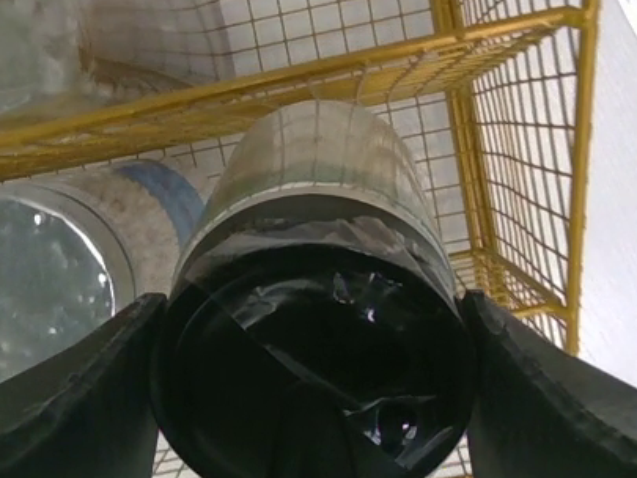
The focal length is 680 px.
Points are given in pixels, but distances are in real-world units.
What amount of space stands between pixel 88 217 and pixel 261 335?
7.2cm

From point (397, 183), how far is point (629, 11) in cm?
24.9

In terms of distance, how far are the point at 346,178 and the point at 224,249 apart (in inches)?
1.41

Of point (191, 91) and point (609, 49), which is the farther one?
point (609, 49)

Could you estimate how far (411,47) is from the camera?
0.14m

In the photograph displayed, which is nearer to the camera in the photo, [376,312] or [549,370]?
[549,370]

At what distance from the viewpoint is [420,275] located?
0.12 m

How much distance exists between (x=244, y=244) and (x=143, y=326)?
0.02 meters

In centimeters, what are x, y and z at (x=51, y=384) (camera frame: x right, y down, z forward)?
(-3.7, 2.0, 9.3)

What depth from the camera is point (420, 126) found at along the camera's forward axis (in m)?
0.33

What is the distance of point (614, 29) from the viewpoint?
330mm

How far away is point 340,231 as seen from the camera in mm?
124

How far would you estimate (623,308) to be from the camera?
0.35 metres

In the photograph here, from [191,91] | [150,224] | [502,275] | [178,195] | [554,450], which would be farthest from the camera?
[502,275]

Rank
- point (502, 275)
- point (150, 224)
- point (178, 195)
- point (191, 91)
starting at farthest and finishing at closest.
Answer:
point (502, 275), point (178, 195), point (150, 224), point (191, 91)

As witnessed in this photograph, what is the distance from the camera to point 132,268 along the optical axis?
0.582ft

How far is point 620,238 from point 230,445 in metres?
0.28

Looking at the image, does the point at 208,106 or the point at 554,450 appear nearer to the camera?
the point at 554,450

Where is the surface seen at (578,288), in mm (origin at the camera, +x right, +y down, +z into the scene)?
(73, 14, 190)

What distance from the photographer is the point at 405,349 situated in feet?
0.40

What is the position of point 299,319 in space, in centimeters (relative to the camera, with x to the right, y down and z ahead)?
(-0.3, 1.4, 12.0)

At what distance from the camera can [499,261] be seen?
311 mm

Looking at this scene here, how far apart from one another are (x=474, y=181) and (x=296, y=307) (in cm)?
22.8
